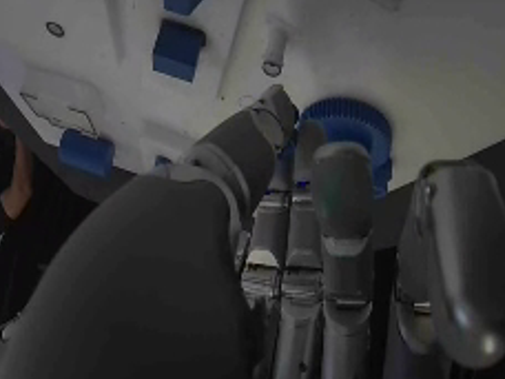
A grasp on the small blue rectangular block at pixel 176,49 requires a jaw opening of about 1.9 cm.
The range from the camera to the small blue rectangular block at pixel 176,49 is 12.7 cm.
